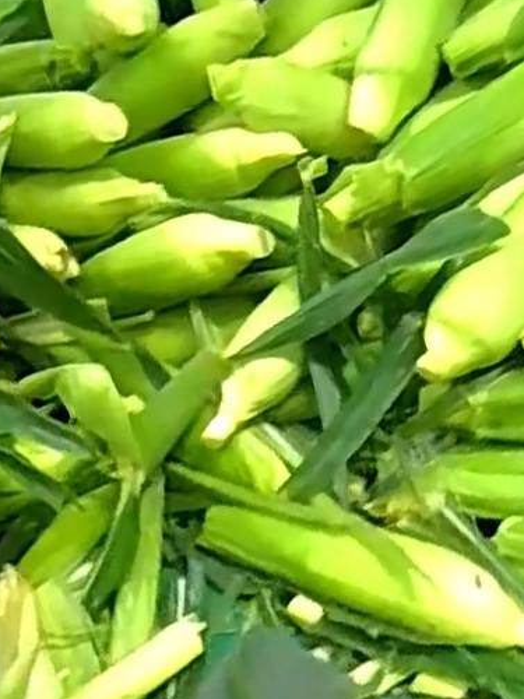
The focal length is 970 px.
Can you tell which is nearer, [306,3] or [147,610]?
[147,610]

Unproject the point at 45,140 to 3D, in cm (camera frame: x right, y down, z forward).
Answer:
(-16.0, -15.6, 73.7)

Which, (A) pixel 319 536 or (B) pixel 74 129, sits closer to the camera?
(A) pixel 319 536

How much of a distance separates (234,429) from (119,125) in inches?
9.18

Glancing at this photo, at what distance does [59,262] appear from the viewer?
0.729 metres

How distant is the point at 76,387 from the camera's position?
25.53 inches

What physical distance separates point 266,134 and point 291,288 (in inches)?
4.87

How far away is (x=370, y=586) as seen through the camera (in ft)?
1.908

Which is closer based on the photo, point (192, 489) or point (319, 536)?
point (319, 536)

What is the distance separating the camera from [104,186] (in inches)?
29.25

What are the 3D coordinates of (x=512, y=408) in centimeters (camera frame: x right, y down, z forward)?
(15.3, 3.6, 58.4)

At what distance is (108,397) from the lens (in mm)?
649

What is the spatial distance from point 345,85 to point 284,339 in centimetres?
21.7

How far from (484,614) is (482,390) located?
131mm

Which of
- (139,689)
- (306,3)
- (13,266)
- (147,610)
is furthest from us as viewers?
(306,3)

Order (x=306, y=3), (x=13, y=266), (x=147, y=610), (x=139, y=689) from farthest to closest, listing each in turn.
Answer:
(x=306, y=3), (x=13, y=266), (x=147, y=610), (x=139, y=689)

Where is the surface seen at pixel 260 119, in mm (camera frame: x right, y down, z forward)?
(0, -171, 724)

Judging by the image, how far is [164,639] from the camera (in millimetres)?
581

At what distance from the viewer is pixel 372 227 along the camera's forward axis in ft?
2.104

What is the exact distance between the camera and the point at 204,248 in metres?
0.661

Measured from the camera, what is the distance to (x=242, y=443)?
2.140ft

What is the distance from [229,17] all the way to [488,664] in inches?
19.46

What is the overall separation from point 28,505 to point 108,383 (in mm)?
93
